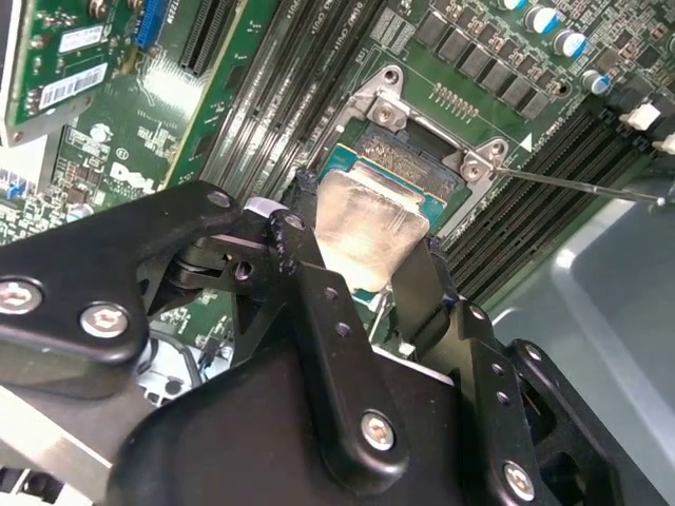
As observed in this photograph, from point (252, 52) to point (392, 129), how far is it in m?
0.062

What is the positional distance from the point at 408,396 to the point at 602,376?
4.88 inches

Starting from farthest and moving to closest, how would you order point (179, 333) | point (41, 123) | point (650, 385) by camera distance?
point (179, 333), point (650, 385), point (41, 123)

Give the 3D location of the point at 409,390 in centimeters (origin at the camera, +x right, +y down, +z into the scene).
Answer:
(1.5, 2.8, 8.3)

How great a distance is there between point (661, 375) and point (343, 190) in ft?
0.425

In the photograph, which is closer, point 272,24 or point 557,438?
point 557,438

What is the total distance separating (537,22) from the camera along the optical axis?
14.4 cm

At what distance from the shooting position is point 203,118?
0.147 metres

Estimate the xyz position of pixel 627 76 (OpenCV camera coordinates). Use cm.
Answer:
(11.3, -6.8, 16.1)

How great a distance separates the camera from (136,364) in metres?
0.062

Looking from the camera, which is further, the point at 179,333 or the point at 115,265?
the point at 179,333

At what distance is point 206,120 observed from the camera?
0.497 ft

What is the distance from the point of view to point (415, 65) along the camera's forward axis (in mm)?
160

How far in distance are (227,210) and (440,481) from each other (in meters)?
0.074

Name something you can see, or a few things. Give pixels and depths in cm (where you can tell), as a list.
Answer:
- cpu (364, 224): 14.5 cm
- thin locking lever (575, 185)

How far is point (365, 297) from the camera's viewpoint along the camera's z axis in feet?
0.547

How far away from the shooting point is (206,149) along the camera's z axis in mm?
170

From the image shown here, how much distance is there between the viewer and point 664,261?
0.164m
